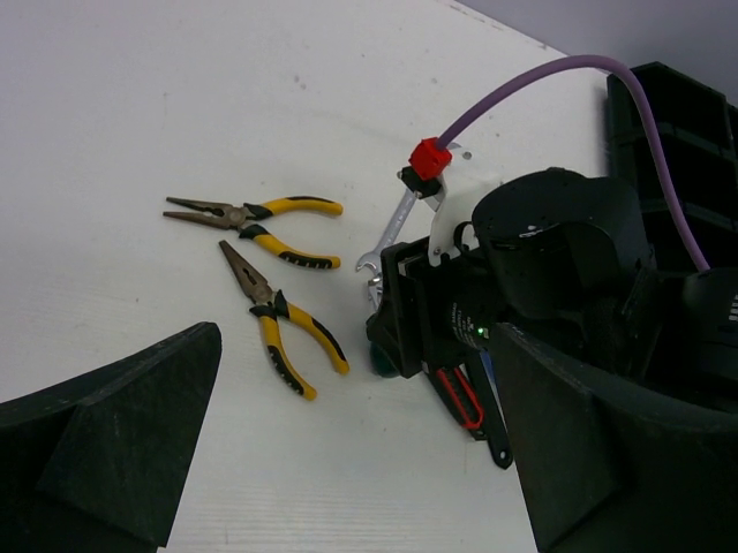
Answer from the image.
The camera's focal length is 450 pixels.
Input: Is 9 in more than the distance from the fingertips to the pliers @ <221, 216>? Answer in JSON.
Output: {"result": false}
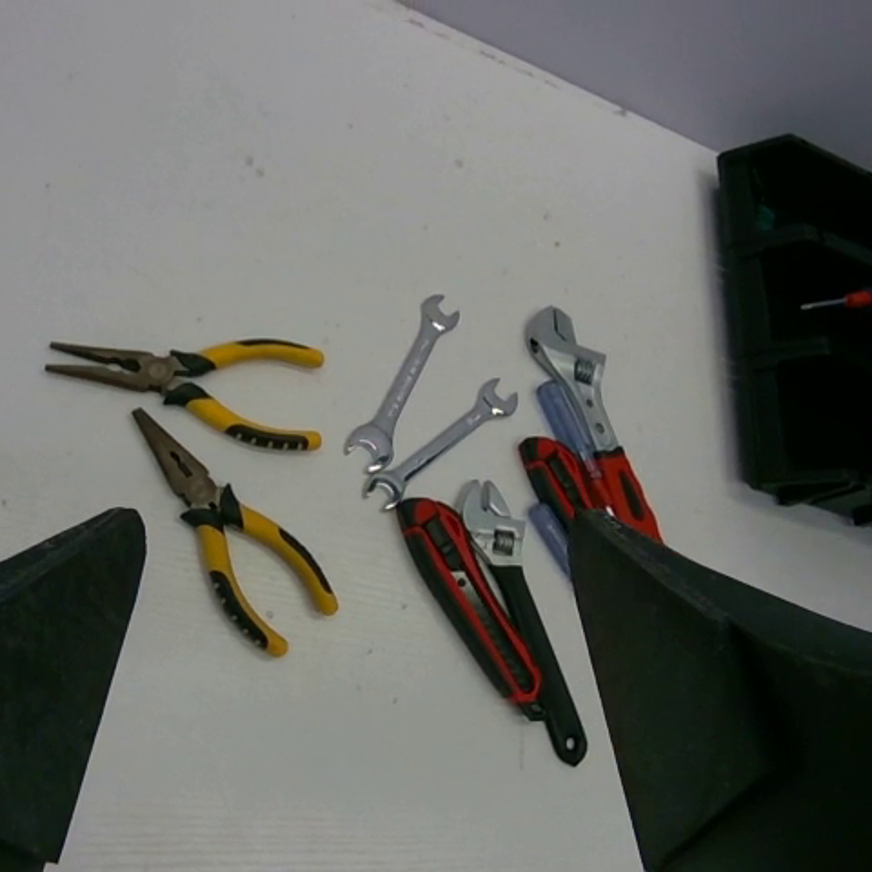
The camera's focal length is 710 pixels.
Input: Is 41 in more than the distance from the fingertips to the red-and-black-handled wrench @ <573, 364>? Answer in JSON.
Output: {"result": true}
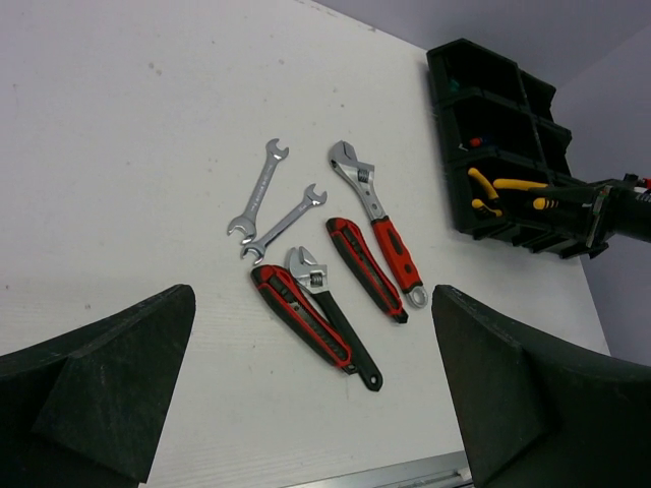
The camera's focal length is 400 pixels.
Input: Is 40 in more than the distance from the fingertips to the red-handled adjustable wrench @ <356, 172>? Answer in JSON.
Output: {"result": true}
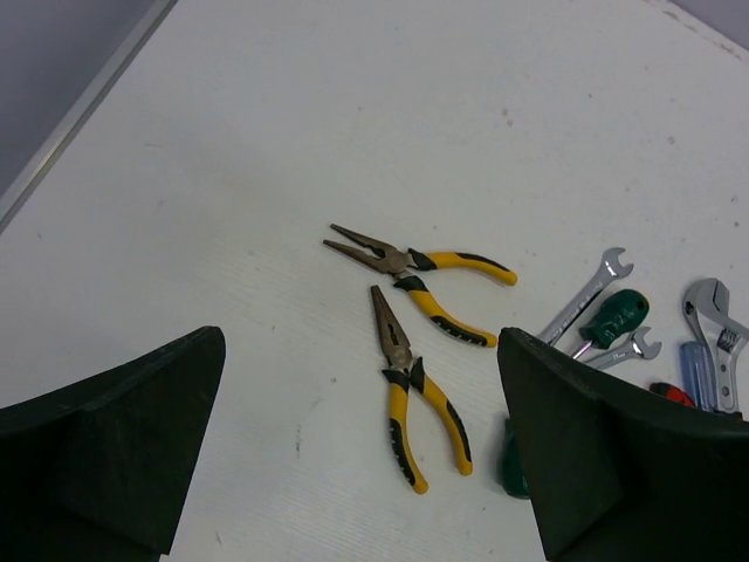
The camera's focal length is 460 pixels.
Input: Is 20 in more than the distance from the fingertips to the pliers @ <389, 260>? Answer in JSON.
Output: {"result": true}
